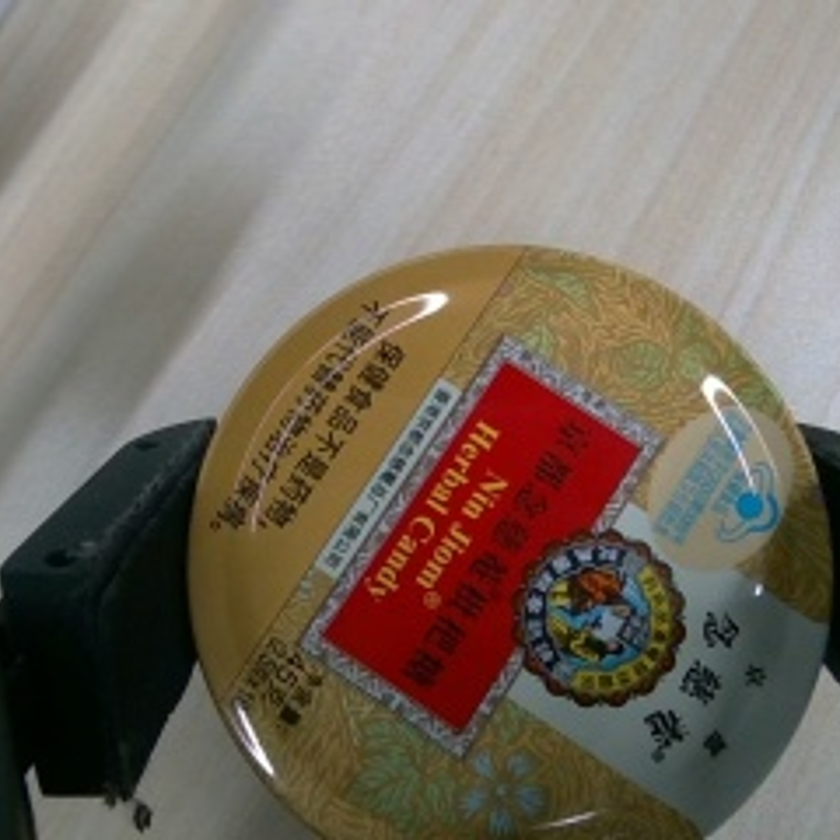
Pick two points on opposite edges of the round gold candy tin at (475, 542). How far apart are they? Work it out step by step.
Physical size ≈ 6.6 cm
Endpoints: (194, 542), (827, 542)
Size in the image = 827 − 194 = 633 px
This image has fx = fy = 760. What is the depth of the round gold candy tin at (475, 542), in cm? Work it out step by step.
Depth = focal length × physical size / size in the image = 760 × 6.6 / 633 = 7.9 cm
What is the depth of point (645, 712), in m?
0.075
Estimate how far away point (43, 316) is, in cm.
13.4
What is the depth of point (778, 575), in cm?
7.8
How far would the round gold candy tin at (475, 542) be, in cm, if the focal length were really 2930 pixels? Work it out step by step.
Depth = focal length × physical size / size in the image = 2930 × 6.6 / 633 = 30.5 cm
